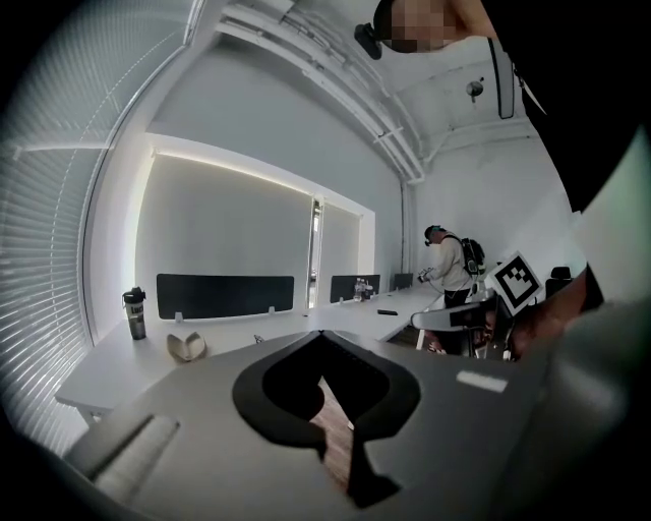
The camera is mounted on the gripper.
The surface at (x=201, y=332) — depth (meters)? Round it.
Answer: 0.6 metres
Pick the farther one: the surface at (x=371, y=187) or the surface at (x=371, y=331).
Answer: the surface at (x=371, y=187)
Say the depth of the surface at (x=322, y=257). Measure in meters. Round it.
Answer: 1.6 metres
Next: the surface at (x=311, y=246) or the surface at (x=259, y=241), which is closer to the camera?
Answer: the surface at (x=259, y=241)
